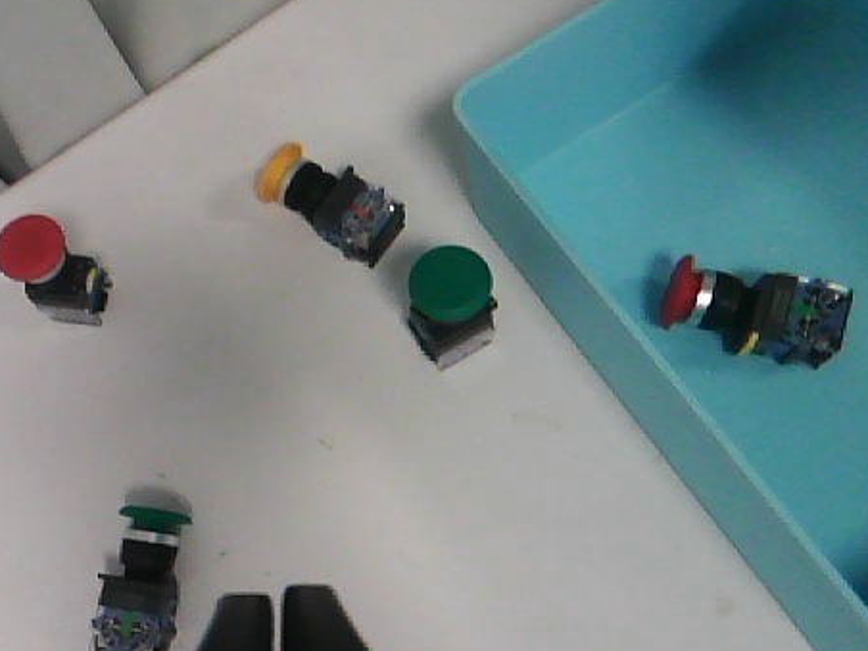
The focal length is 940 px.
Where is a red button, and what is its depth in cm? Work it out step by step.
Pixel: (29, 246)
Endpoints: (30, 216), (30, 281)
Apparent size = 281 − 216 = 65 px
Real size ≈ 3.5 cm
Depth = focal length × real size ÷ apparent size = 940 × 3.5 ÷ 65 = 50.6 cm
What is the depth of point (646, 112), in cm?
51.0
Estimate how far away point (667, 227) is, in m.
0.489
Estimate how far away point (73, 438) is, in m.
0.526
